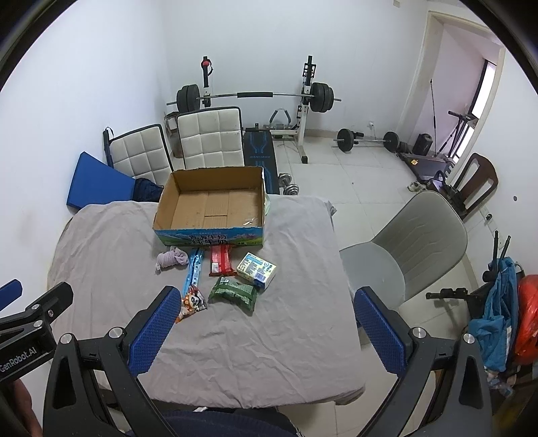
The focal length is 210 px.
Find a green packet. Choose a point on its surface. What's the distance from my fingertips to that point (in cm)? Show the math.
Where the fingertips would meet: at (275, 284), depth ≈ 12.9 cm
Green packet: at (243, 294), depth ≈ 51.8 cm
Ahead = object depth - fingertip depth = 51.8 - 12.9 = 38.9 cm
Right of the fingertips ≈ -7.9 cm
Down from the fingertips ≈ 13.9 cm
Total distance = √(ahead² + right² + down²) = √(38.9² + (-7.9)² + 13.9²) = 42.1 cm
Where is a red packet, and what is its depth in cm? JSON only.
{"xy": [221, 266], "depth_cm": 57.3}
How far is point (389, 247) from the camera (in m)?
0.95
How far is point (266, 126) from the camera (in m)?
2.11
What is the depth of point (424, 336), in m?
0.06
